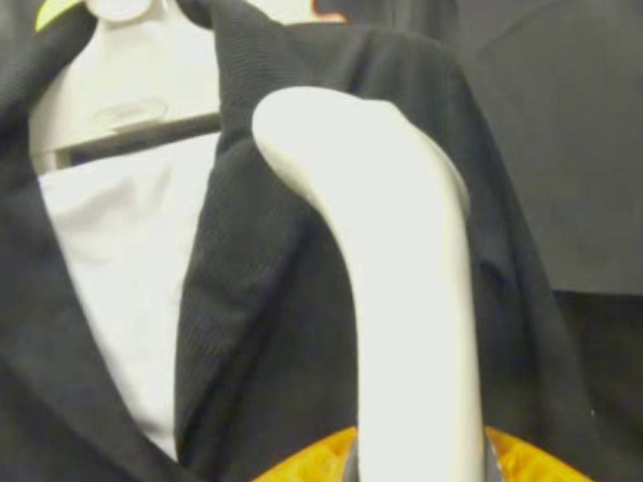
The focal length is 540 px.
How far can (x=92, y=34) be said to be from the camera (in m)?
0.324

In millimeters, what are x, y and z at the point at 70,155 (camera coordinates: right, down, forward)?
(-160, -58, 306)

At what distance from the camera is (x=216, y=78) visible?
1.018ft

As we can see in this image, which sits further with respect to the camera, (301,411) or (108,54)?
(108,54)

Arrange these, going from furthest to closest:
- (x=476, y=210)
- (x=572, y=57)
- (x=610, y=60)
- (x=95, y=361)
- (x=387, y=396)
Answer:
(x=572, y=57)
(x=610, y=60)
(x=476, y=210)
(x=95, y=361)
(x=387, y=396)

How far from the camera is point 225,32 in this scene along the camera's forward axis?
30.1 centimetres

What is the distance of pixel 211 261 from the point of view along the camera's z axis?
27.2 cm

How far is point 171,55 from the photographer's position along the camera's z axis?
311 millimetres

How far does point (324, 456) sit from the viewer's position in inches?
4.93

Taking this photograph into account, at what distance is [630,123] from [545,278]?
27.9 centimetres

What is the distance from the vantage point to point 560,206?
0.610m

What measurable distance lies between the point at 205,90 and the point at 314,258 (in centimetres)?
13.5

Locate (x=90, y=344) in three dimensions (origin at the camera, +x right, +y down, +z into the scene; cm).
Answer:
(-13.0, 6.5, 27.2)

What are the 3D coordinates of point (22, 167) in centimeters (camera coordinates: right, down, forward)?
(-18.6, -4.8, 28.6)

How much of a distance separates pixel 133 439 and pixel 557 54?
0.612 meters

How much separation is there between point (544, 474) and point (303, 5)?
822mm

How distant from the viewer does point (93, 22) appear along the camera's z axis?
0.324 m

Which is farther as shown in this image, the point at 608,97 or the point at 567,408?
the point at 608,97

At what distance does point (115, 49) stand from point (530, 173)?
546mm

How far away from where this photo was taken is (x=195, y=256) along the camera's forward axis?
0.275 m

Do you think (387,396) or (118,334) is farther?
(118,334)

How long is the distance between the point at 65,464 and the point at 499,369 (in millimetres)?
274

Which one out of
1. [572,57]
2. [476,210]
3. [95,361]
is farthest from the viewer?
[572,57]
